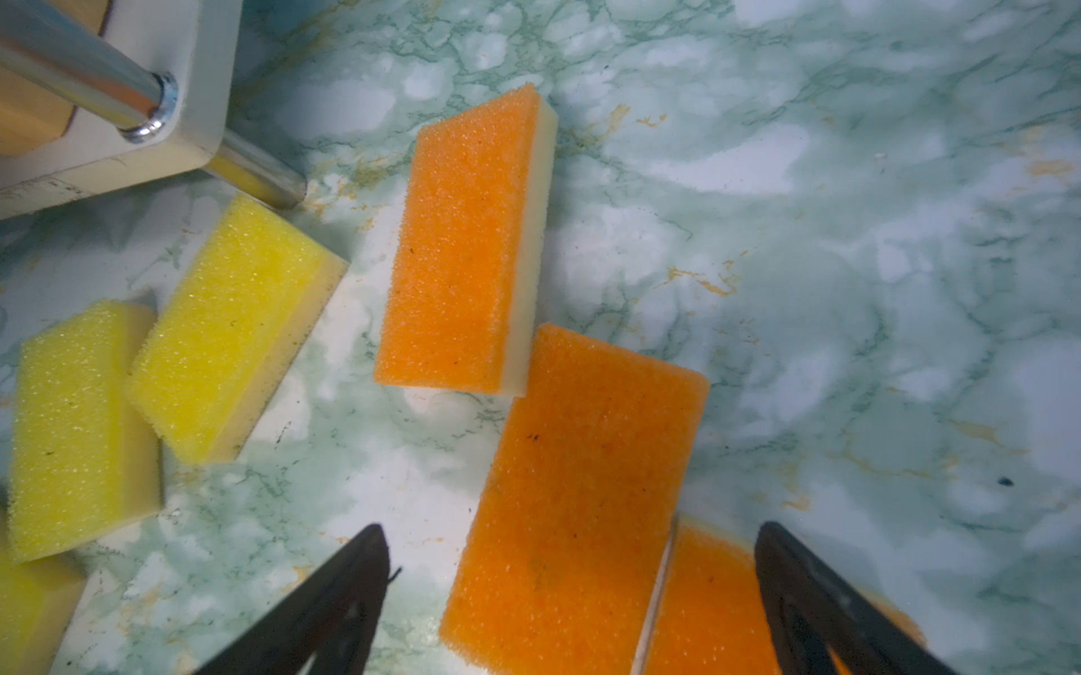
Question: Can you tell me which is farther away, the bright-yellow foam sponge @ column 257, row 287 or the orange foam sponge @ column 568, row 532?
Answer: bright-yellow foam sponge

Question: Judging from the image, how far is the bright-yellow foam sponge @ column 257, row 287 from the orange foam sponge @ column 568, row 532? In mm, please. Digits only.
Answer: 185

Question: What's the bright-yellow foam sponge @ column 257, row 287's width? In mm, please. Digits only.
Answer: 72

